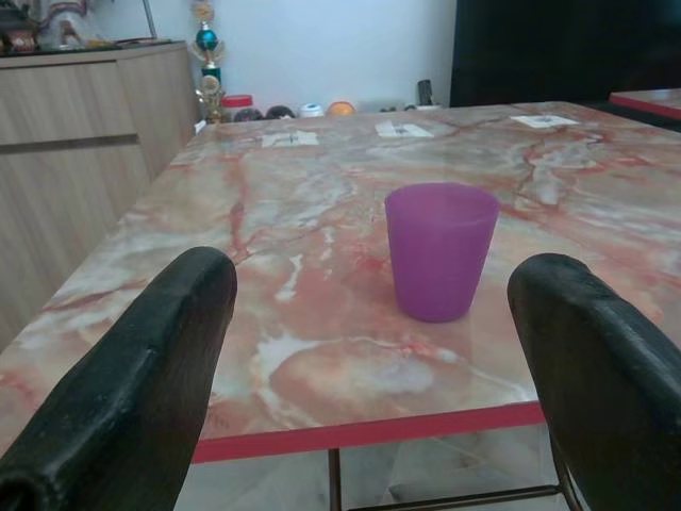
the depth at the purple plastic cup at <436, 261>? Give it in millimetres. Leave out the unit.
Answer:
263
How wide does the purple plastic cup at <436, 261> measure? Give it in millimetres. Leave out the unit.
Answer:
61
